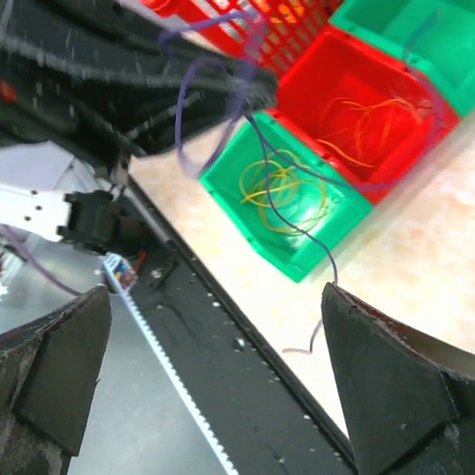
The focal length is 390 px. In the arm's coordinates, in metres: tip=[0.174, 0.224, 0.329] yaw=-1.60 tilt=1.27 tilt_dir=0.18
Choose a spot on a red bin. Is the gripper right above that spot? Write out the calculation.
Red bin: at (364, 119)
Where the gripper would land: (389, 343)
Error right in the picture: about 0.007 m, ignoring height (the point only appears left of the landing spot because of the viewpoint)
Error up in the picture: about 0.264 m
Picture right, in the arm's axes = (cos(yaw), sin(yaw)) = (cos(-1.60), sin(-1.60)) = (-0.029, -1.000)
Picture up, in the arm's axes = (-sin(yaw), cos(yaw)) = (1.000, -0.029)
Move = error right * picture right + error up * picture up = 0.007 * (-0.029, -1.000) + 0.264 * (1.000, -0.029) = (0.264, -0.015) m
Target = tip + move = (0.174, 0.224) + (0.264, -0.015) = (0.438, 0.209) m
Distance to move = sqrt(0.264^2 + (-0.015)^2) = 0.264 m
Lined up (within 0.02 m)? 0.264 >= 0.02, so no
